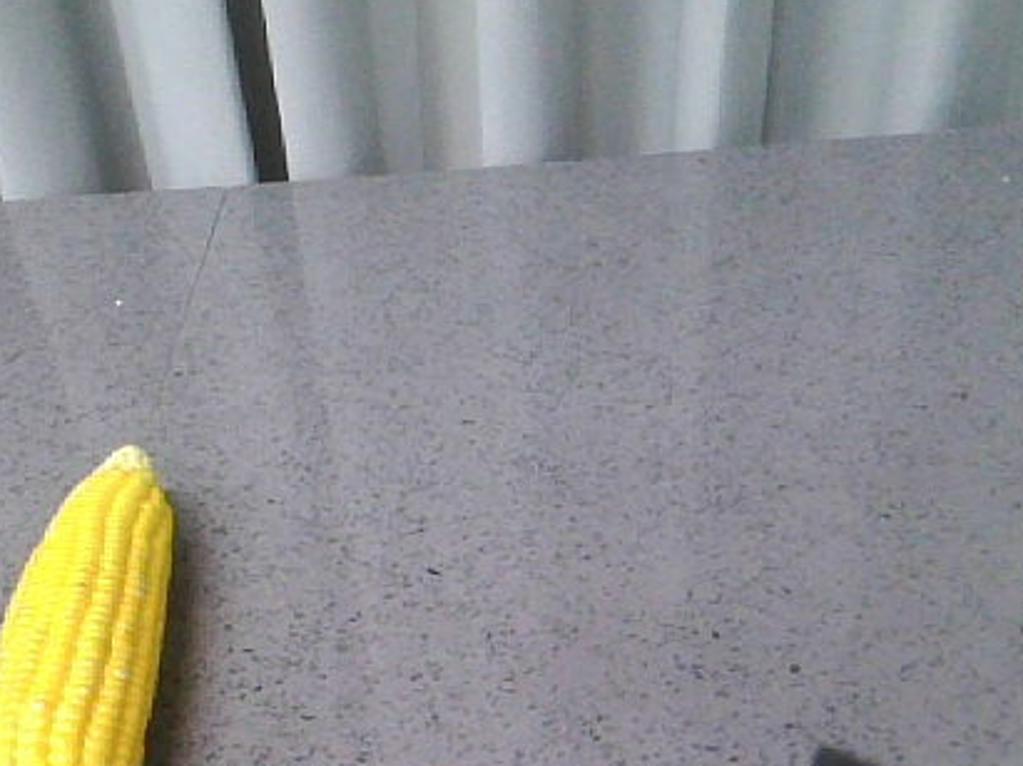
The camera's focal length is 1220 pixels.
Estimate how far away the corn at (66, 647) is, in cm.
35.4
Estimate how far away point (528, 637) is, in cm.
40.6
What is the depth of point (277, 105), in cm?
71.3
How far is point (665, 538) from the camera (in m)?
0.44
